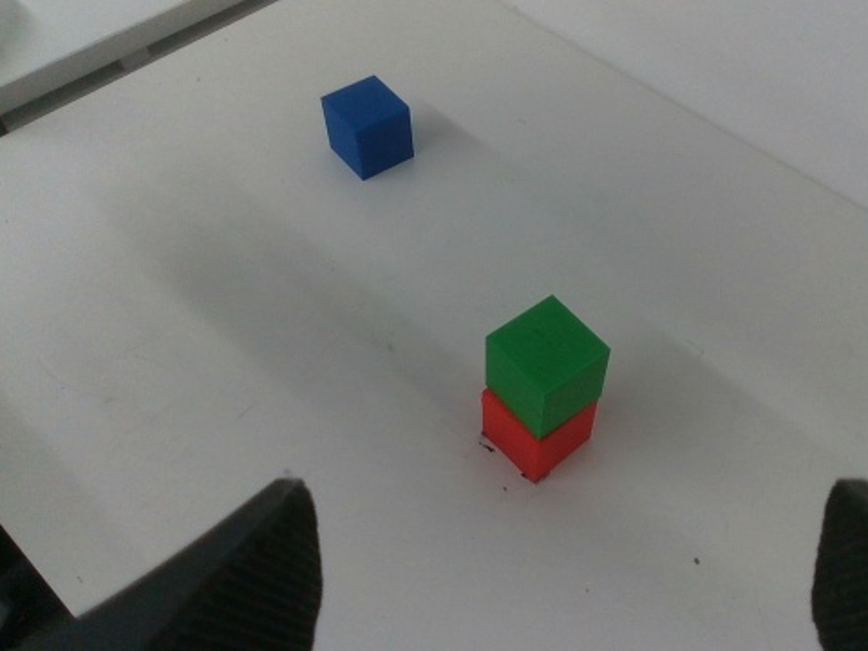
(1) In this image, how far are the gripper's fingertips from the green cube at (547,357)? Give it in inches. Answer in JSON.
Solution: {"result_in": 13}
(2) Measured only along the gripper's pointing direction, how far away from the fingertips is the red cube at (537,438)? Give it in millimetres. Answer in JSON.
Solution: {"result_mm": 316}
